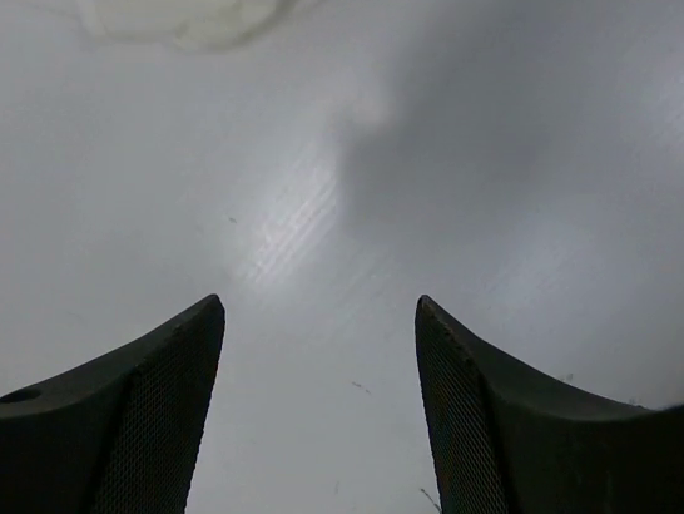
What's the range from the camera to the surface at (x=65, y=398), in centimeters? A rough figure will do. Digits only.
7
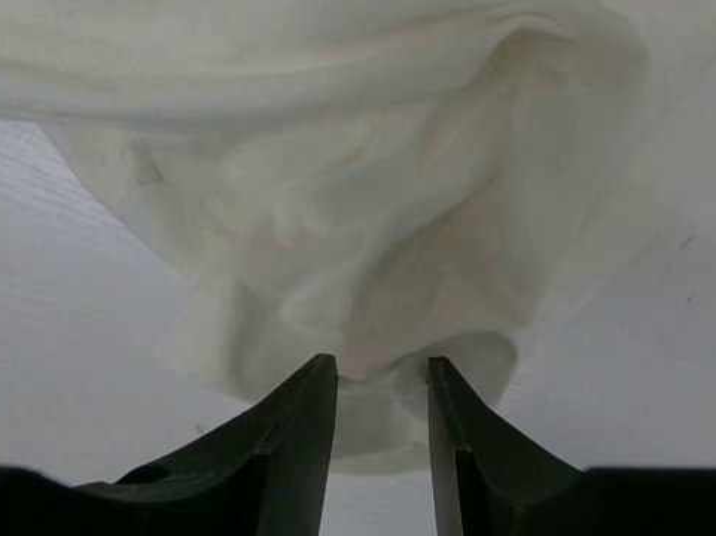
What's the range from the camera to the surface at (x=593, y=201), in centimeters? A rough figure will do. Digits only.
17
